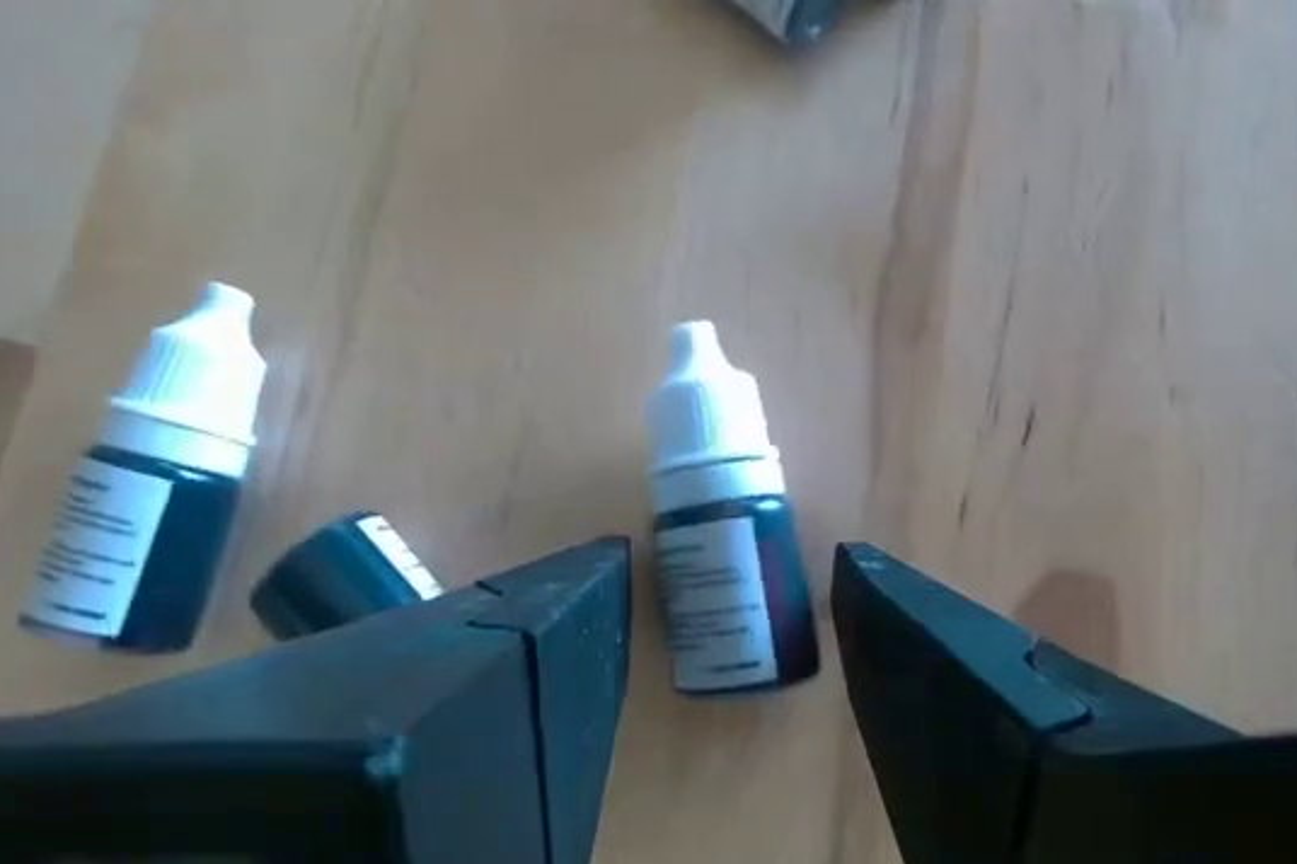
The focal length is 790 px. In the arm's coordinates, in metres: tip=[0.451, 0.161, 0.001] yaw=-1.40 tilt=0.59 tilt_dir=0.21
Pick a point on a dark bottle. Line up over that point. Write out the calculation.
Dark bottle: at (719, 538)
Going straight down, the gripper lands at: (743, 575)
Gap right in the picture ≈ -0.003 m
Gap up in the picture ≈ 0.004 m
Picture right, in the arm's axes = (cos(yaw), sin(yaw)) = (cos(-1.40), sin(-1.40)) = (0.170, -0.985)
Picture up, in the arm's axes = (-sin(yaw), cos(yaw)) = (0.985, 0.170)
Move = gap right × picture right + gap up × picture up = -0.003 × (0.170, -0.985) + 0.004 × (0.985, 0.170) = (0.003, 0.004) m
New position = tip + move = (0.451, 0.161) + (0.003, 0.004) = (0.454, 0.165) m
Distance to move = √(0.003² + 0.004²) = 0.005 m
Lined up before the move (within 0.02 m)? 0.005 < 0.02, so yes
